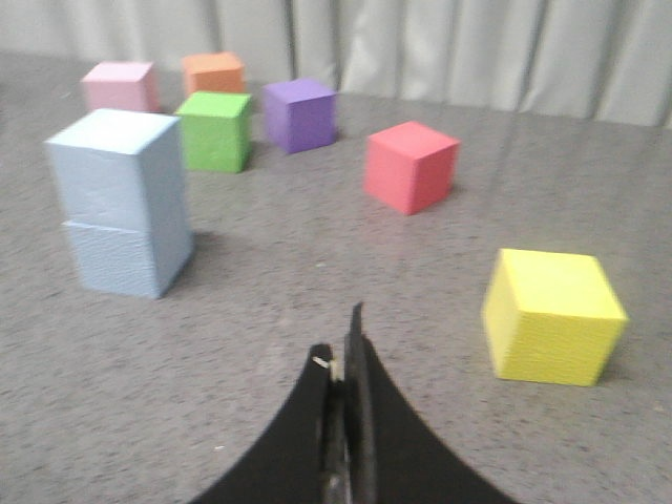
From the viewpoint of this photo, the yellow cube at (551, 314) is 11.7 inches away.
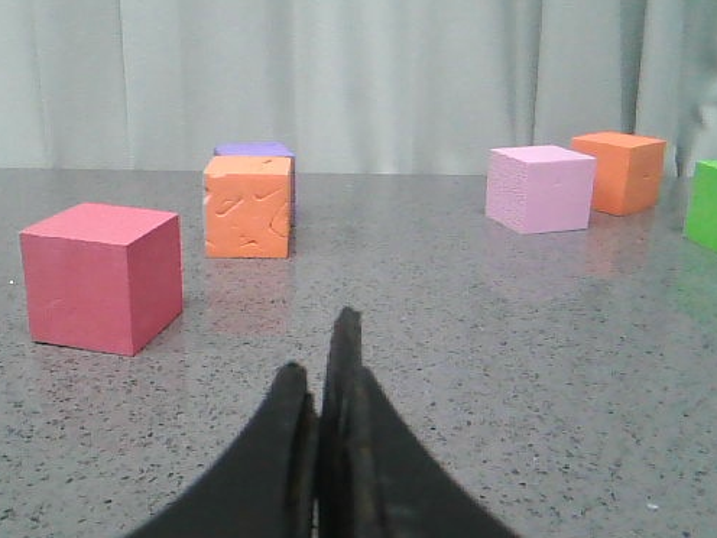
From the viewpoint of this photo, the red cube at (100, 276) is 13.8 inches away.
